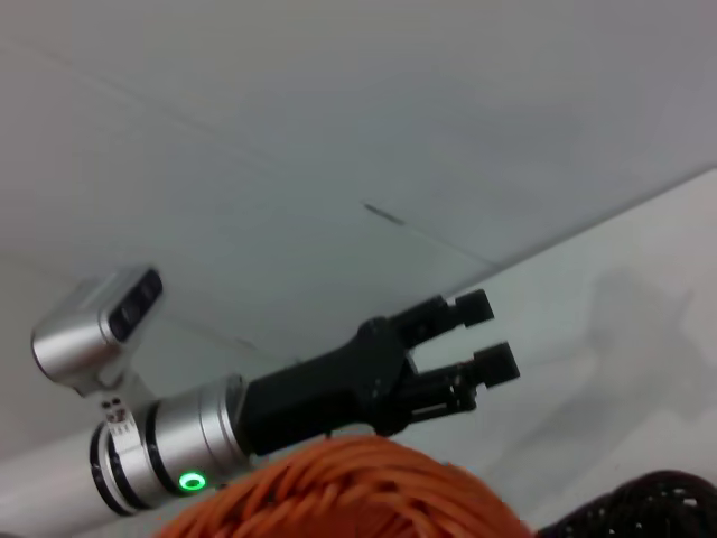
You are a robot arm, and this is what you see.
Question: Would you say the surface at x=425, y=212 sits under 34 centimeters away from the camera?
Answer: No

Question: Would you say the surface at x=446, y=17 sits under 90 centimeters away from the camera?
Answer: Yes

Question: Would you say the surface at x=407, y=104 sits under 99 centimeters away from the camera?
Answer: Yes

Question: Would you say the surface at x=260, y=59 sits under 30 centimeters away from the camera?
Answer: No

Question: Would you say the surface at x=519, y=423 sits under 30 centimeters away from the camera?
Answer: No

Question: Would you say the surface at x=666, y=437 sits under 20 centimeters away from the camera?
Answer: No

Question: Find the depth of the surface at x=366, y=54. I need it in cm. Leave out the unit.
Answer: 47.3

Question: How much distance lies between the surface at x=446, y=17 and the surface at x=666, y=437, point to point? I need it in cm. Leave out the unit.
Answer: 29.1

